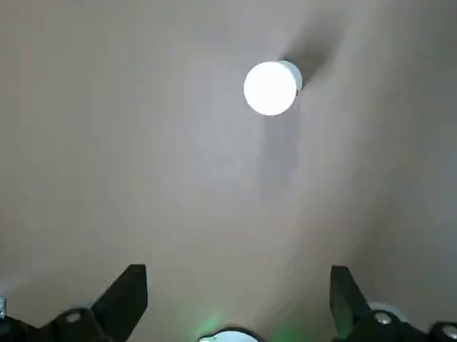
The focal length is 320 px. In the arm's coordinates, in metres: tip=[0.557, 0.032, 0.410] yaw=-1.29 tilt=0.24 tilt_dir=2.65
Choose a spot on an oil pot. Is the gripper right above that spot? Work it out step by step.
Oil pot: pixel (272, 87)
Spot straight below the gripper: (296, 127)
Offset right in the image: about -0.018 m
Offset up in the image: about 0.075 m
Image right, in the arm's axes = (cos(yaw), sin(yaw)) = (cos(-1.29), sin(-1.29)) = (0.277, -0.961)
Image up, in the arm's axes = (-sin(yaw), cos(yaw)) = (0.961, 0.277)
Move = offset right * image right + offset up * image up = -0.018 * (0.277, -0.961) + 0.075 * (0.961, 0.277) = (0.067, 0.038) m
Target = tip + move = (0.557, 0.032) + (0.067, 0.038) = (0.624, 0.070) m
Length of the move = sqrt(0.067^2 + 0.038^2) = 0.077 m
Lined up (within 0.02 m)? 0.077 >= 0.02, so no
